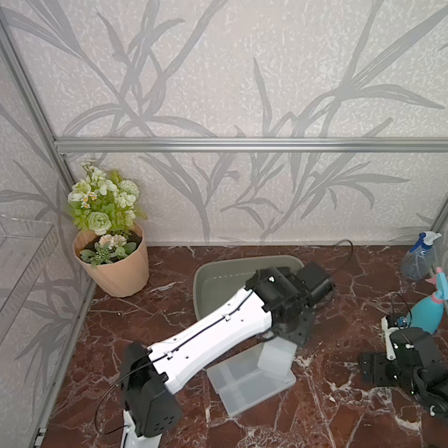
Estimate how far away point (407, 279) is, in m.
1.14
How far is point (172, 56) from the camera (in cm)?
81.5
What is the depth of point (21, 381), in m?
0.86
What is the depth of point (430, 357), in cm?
57.0
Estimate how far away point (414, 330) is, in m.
0.60
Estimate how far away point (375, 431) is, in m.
0.84
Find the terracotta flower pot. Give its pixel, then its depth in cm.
(122, 278), 97.9 cm
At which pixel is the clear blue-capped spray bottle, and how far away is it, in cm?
(416, 265), 116.4 cm
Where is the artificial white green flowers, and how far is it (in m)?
(103, 207), 0.924 m
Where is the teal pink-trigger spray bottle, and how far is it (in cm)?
(431, 309), 93.3 cm
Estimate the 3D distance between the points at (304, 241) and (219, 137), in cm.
49.7
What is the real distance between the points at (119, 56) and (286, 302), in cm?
72.5
